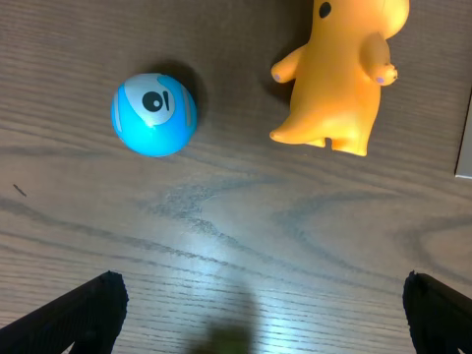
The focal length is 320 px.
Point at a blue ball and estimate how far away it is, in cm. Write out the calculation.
Position in the image: (153, 107)
Edges: (111, 115), (196, 115)
Size in the image = 196 - 111 = 85 px
Physical size ~ 5.6 cm
Depth = focal length * physical size / size in the image = 320 * 5.6 / 85 = 21.1 cm
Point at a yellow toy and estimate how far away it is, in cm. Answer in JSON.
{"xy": [341, 68], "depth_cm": 20.5}
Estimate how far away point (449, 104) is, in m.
0.273
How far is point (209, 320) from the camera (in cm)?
28.1
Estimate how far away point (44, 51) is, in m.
0.252
